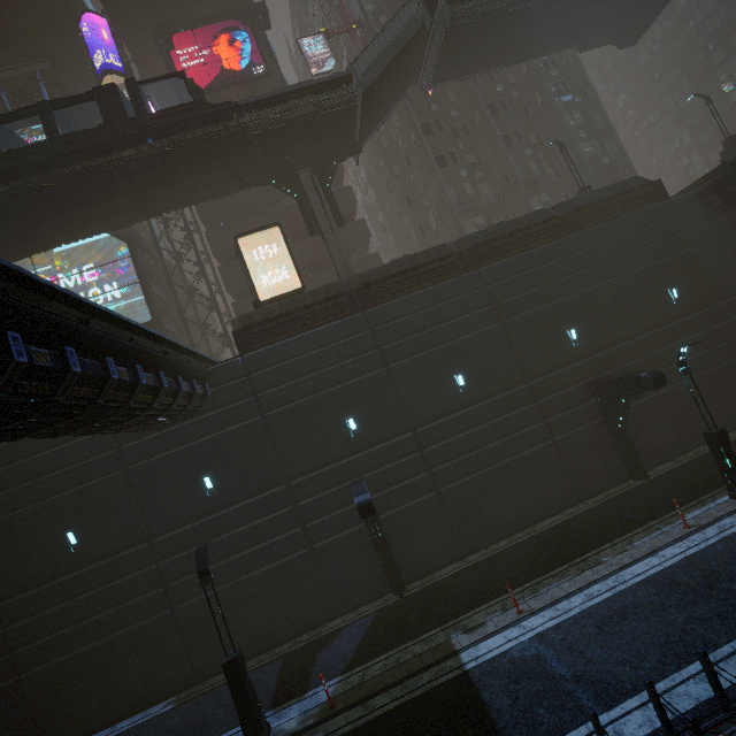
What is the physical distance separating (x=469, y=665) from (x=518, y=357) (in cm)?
1236

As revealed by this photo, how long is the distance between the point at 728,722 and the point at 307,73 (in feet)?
240

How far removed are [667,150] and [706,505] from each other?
219 ft

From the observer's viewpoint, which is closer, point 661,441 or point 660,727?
point 660,727

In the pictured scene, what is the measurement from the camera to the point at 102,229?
21.7 metres

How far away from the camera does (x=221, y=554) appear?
15.3 metres

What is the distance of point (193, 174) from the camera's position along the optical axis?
2039 cm

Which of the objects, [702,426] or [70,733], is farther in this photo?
[702,426]

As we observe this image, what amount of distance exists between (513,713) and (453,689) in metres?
1.77

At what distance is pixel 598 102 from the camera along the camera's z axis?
33.3 meters

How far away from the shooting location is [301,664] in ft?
43.8

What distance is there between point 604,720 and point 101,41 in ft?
184

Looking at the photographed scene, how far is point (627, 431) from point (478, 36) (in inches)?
965

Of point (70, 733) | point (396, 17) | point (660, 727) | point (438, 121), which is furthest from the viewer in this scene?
point (438, 121)

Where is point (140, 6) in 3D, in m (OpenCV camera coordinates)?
(-18.83, -29.99, 30.52)

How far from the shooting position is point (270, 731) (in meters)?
10.7

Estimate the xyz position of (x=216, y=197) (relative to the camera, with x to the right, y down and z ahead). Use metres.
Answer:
(-9.38, -10.59, 22.83)

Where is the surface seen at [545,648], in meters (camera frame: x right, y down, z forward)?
(4.78, 7.53, 9.89)

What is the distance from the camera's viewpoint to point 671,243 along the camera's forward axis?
19016 millimetres

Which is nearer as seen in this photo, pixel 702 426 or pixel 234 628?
pixel 234 628

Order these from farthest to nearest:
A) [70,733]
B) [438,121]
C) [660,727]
1. [438,121]
2. [70,733]
3. [660,727]

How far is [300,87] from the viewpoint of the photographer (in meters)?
18.7

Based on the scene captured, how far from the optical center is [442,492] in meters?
16.4
